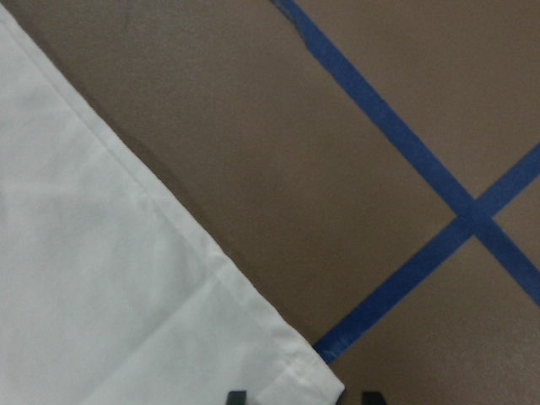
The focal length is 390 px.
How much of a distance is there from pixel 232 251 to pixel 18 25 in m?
0.140

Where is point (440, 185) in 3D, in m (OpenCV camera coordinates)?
(0.071, -0.007, 0.164)

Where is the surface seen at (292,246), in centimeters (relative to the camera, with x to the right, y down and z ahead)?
(0.9, 1.9, 16.3)

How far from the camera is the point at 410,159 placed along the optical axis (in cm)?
16.5

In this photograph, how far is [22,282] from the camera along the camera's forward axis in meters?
0.162

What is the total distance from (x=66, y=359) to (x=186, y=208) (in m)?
0.078

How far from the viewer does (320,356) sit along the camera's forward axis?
0.158 metres

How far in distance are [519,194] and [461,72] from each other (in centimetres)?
5.7

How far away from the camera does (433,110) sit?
0.167 metres

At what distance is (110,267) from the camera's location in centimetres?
16.2

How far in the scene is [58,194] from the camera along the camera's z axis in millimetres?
165

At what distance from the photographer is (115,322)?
15.9cm

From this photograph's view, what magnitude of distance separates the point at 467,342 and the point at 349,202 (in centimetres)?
7.4

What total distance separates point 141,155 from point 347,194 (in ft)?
0.294

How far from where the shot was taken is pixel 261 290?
0.162m

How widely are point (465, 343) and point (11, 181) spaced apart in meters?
0.201

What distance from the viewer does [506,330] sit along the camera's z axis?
158 mm

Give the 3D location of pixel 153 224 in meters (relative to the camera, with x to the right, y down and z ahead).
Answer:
(-0.049, 0.010, 0.163)
